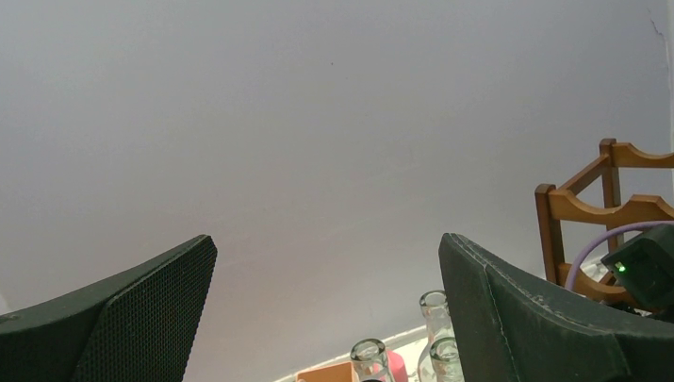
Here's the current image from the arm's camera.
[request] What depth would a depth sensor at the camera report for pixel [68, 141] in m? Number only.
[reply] 0.571
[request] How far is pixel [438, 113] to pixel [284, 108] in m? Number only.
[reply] 0.252
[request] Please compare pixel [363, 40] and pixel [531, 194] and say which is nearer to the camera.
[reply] pixel [363, 40]
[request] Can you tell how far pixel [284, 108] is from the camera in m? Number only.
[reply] 0.616
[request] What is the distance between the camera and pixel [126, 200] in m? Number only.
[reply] 0.605
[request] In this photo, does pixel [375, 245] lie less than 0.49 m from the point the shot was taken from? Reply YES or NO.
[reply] NO
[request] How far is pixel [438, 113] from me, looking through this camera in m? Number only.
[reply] 0.666
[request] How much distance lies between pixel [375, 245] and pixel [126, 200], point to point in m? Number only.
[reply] 0.396
